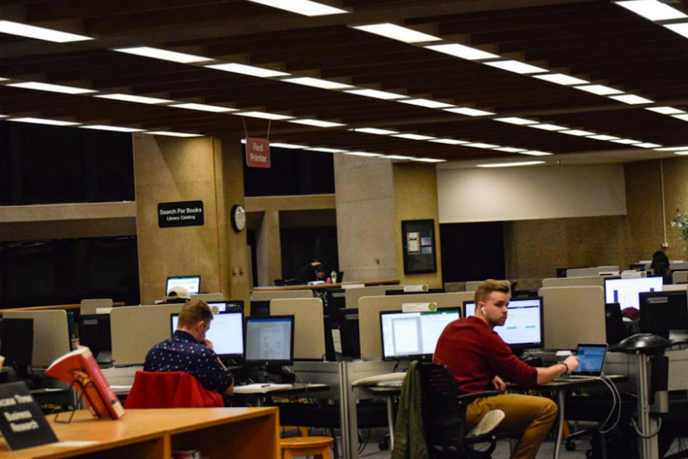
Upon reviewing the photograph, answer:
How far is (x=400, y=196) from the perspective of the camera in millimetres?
20178

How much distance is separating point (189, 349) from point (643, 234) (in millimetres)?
18345

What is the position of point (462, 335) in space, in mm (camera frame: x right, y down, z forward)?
(642, 572, 6052)

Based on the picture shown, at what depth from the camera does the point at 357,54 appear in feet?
27.7

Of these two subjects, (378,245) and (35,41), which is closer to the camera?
(35,41)

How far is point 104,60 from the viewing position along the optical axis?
832 cm

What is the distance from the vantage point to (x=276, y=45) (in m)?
8.04

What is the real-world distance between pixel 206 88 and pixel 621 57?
11.7 feet

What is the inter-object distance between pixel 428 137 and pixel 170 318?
8.24 metres

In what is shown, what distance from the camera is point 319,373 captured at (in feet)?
23.1

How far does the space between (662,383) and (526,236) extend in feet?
59.1

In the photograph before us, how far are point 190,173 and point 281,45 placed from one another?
629 cm

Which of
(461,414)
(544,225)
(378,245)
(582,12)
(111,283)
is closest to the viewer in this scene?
(461,414)

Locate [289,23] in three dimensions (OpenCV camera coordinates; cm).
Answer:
(-34, -130, 707)

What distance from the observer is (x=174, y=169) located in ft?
46.5

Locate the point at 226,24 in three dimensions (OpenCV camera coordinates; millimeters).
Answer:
(-729, -1274, 6989)

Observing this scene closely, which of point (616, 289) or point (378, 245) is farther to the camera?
point (378, 245)

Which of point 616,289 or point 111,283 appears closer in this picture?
point 616,289

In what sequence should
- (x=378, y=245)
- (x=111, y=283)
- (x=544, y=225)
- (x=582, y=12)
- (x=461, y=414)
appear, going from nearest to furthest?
1. (x=461, y=414)
2. (x=582, y=12)
3. (x=378, y=245)
4. (x=544, y=225)
5. (x=111, y=283)

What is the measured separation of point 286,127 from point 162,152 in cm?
186

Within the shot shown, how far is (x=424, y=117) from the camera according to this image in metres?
12.9

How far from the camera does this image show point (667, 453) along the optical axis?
310 inches

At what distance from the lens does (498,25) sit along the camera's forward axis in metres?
7.66
